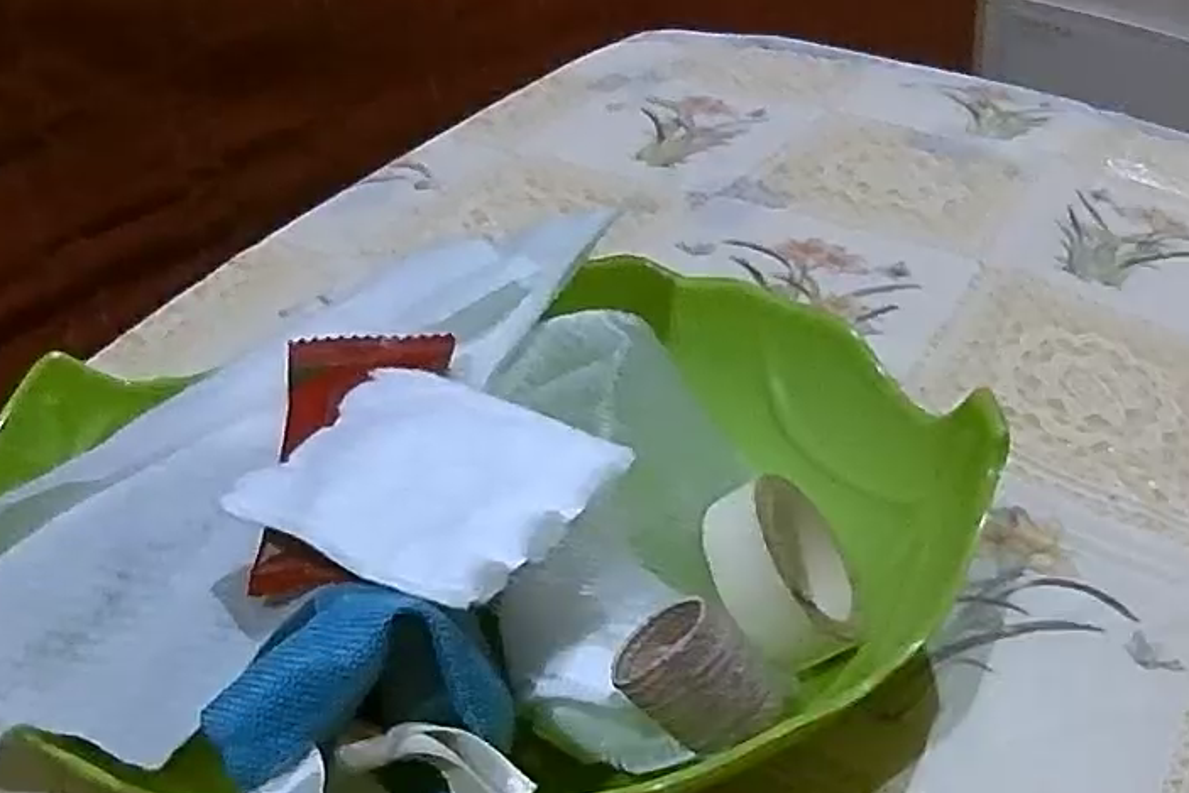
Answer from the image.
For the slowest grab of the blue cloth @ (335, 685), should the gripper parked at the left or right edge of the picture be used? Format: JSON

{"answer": "right"}

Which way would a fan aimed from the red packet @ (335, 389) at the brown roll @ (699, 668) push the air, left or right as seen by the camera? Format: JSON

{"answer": "right"}

